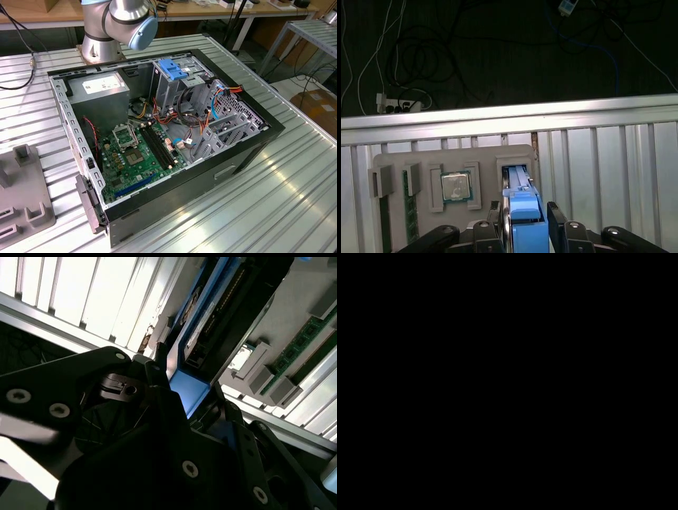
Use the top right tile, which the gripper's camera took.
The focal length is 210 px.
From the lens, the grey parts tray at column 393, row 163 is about 0.265 m away.
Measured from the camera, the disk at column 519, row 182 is 0.178 m away.
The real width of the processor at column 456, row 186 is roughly 0.036 m.
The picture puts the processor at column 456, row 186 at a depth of 0.255 m.
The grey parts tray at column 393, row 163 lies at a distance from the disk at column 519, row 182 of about 0.179 m.
